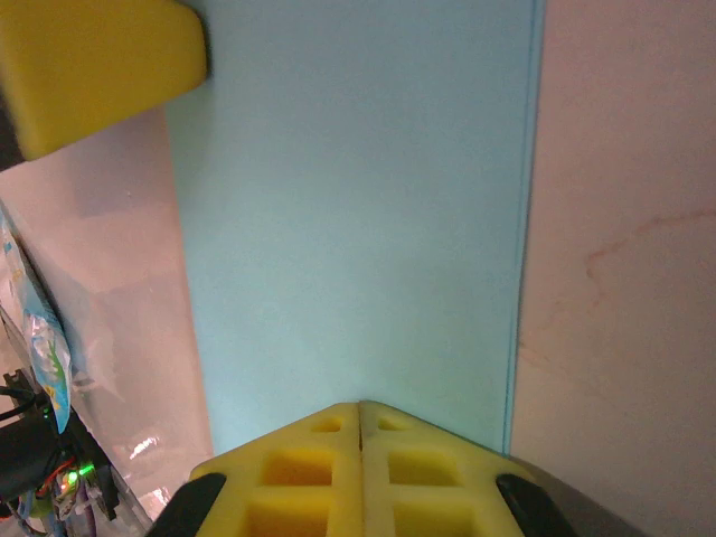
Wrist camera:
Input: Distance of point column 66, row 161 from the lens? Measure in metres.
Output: 0.192
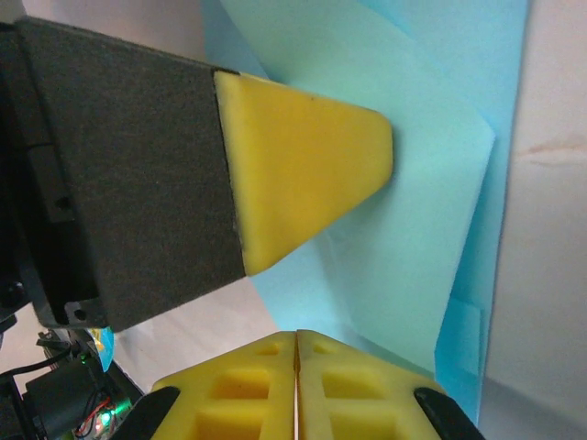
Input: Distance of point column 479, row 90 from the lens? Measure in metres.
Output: 0.069
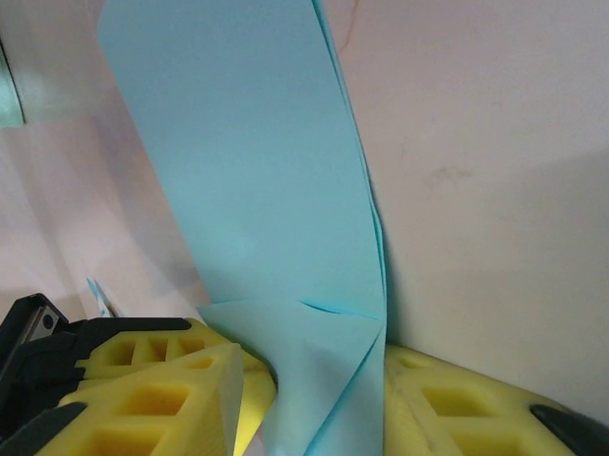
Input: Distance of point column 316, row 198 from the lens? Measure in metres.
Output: 0.093
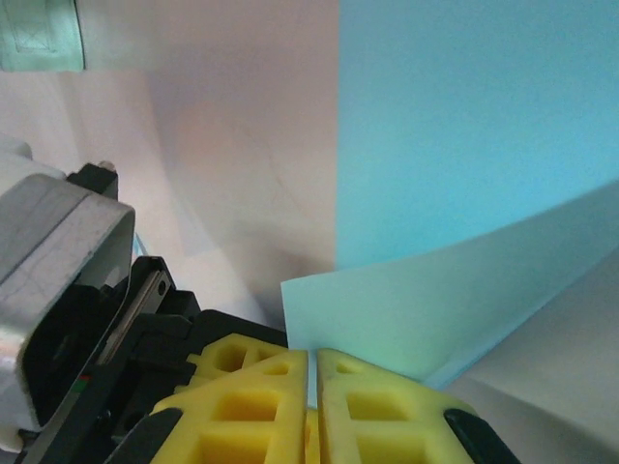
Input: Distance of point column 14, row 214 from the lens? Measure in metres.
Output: 0.075
